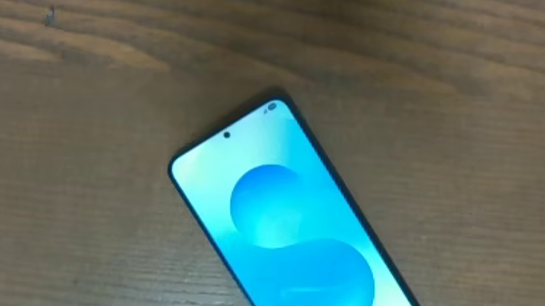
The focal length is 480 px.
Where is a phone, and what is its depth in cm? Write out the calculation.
Position in the image: (263, 190)
Opposite edges: (239, 285), (359, 209)
Apparent size = sqrt((359 - 239)**2 + (285 - 209)**2) = 142 px
Physical size ~ 7.5 cm
Distance = focal length * physical size / apparent size = 480 * 7.5 / 142 = 25.4 cm
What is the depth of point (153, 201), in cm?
25.6
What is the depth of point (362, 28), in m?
0.27
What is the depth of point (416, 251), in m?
0.27
